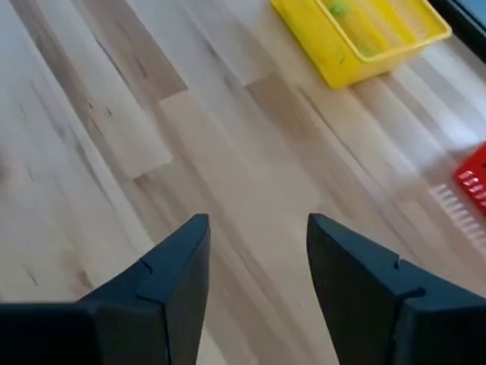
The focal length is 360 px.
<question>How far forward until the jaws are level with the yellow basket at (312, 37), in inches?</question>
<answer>9.6 in</answer>
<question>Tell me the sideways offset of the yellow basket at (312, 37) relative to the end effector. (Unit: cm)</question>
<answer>6.1 cm to the right</answer>
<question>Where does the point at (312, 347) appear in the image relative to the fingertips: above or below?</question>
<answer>below</answer>
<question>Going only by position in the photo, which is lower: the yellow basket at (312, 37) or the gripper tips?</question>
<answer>the gripper tips</answer>
